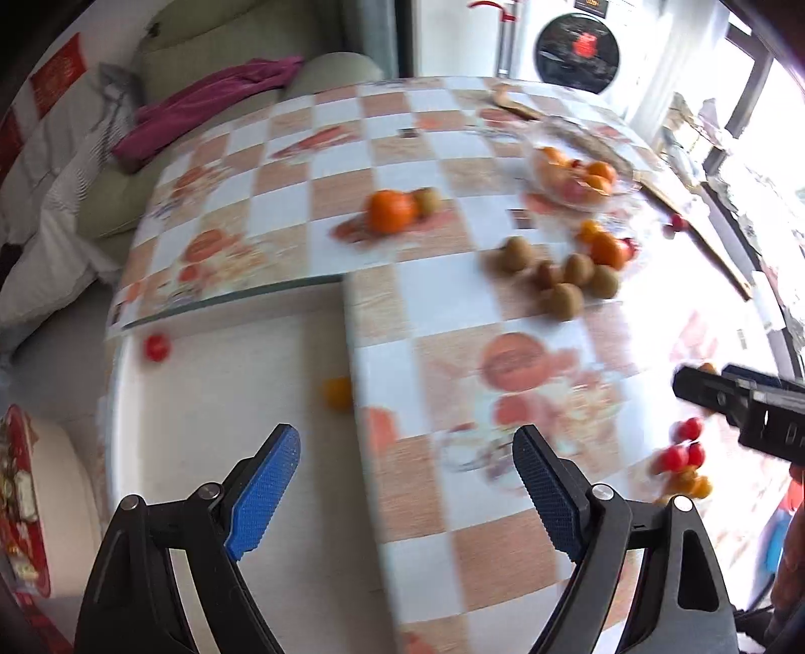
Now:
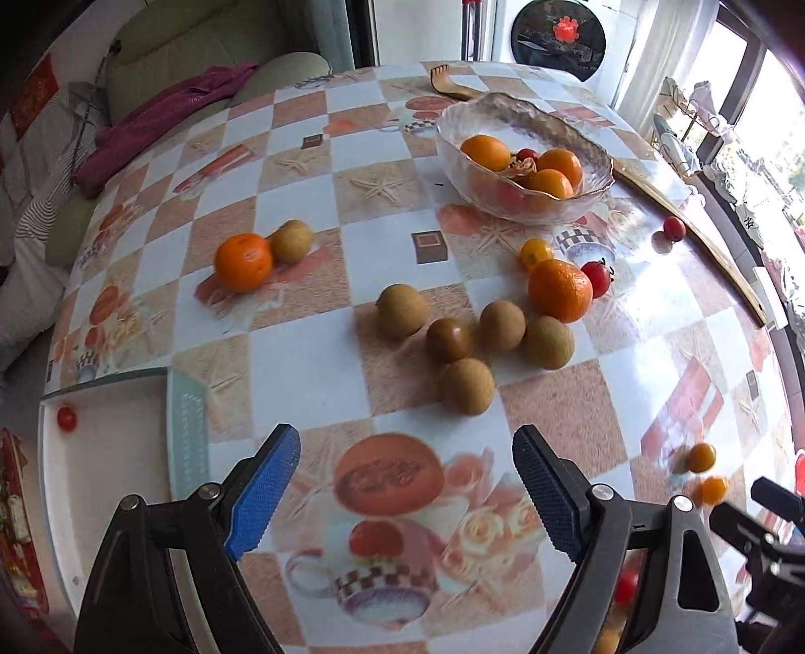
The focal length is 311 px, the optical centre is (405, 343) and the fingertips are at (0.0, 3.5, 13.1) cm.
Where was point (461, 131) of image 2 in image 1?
[532, 142]
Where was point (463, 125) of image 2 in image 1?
[532, 137]
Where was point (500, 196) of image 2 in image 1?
[566, 190]
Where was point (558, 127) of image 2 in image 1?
[598, 145]
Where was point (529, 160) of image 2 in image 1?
[580, 167]
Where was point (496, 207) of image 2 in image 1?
[562, 197]
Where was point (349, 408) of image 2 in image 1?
[484, 316]
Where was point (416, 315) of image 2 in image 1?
[529, 256]
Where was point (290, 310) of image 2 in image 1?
[429, 250]
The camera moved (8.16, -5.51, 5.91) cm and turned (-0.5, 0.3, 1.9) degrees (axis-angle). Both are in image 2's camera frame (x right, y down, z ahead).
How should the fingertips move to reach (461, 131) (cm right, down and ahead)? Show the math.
Same point in image 1: (532, 142)
Lens distortion: too large to triangulate
Depth by eye: about 18.9 cm
Right of the camera: about 4.1 cm
Down from the camera: about -15.7 cm
From the fingertips = (right, down, depth) - fingertips = (4.1, -15.7, 18.9) - (0.0, 3.5, 13.1) = (4.1, -19.2, 5.8) cm
Between the fingers? no
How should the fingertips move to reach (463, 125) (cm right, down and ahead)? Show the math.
Same point in image 1: (532, 137)
Lens distortion: too large to triangulate
Depth by eye: about 18.9 cm
Right of the camera: about 4.4 cm
Down from the camera: about -16.5 cm
From the fingertips = (right, down, depth) - fingertips = (4.4, -16.5, 18.9) - (0.0, 3.5, 13.1) = (4.4, -20.0, 5.8) cm
Between the fingers? no
